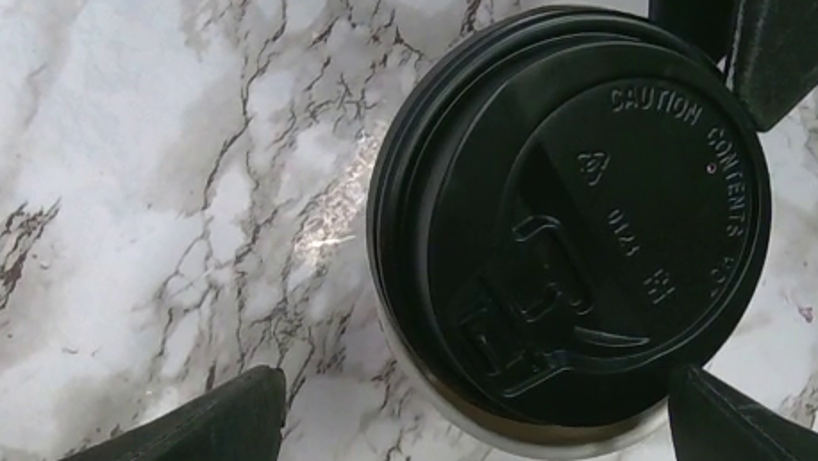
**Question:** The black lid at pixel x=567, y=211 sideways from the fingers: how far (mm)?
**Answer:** 19 mm to the right.

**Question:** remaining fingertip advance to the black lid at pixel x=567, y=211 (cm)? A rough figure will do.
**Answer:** ~2 cm.

